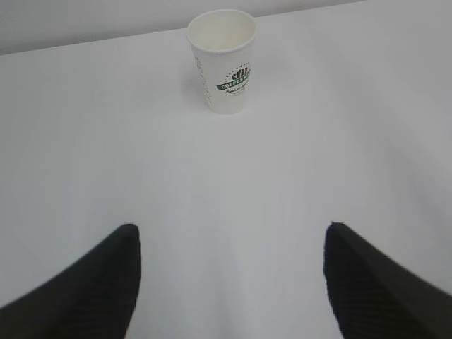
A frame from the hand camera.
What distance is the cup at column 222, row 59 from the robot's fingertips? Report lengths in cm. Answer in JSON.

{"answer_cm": 32.1}

